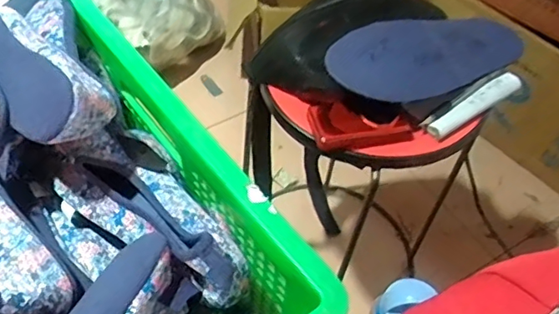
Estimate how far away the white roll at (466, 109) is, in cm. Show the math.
Edges: (427, 133), (517, 75)
Physical span: about 12.8 cm
Span in pixels = sqrt((517 - 427)^2 + (133 - 75)^2) = 107 px
Focal length: about 540 px
Depth = focal length * physical span / span in pixels = 540 * 12.8 / 107 = 64.6 cm
